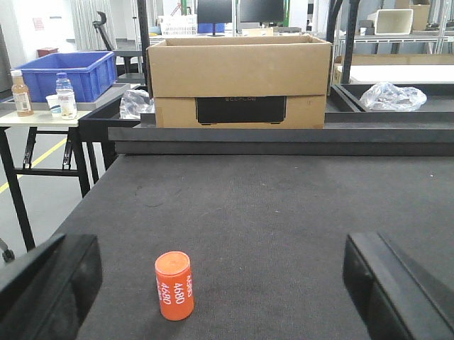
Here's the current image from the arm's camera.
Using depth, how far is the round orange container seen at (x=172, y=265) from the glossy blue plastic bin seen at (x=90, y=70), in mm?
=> 1321 millimetres
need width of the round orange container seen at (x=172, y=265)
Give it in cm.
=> 4.4 centimetres
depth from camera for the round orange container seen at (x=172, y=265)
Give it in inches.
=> 18.1 inches
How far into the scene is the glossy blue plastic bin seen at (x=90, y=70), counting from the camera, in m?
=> 1.562 metres
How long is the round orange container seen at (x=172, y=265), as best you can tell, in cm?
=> 9.0 centimetres
